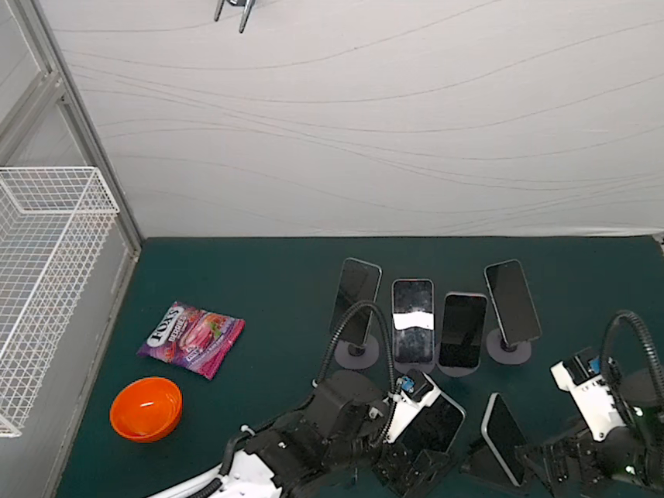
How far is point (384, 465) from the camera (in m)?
0.722
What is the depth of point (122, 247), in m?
1.242
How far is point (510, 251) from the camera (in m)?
1.247
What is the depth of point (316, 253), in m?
1.226
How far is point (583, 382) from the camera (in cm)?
60.3
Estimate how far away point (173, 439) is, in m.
0.928
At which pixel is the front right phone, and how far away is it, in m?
(496, 419), 0.779 m
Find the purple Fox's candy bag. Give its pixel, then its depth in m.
(190, 339), 1.043 m
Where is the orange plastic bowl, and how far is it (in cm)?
(148, 408), 95.1 cm
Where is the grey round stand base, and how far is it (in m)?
(347, 354), 1.055 m
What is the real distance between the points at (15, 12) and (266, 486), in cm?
81.7
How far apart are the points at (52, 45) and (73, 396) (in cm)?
60.6
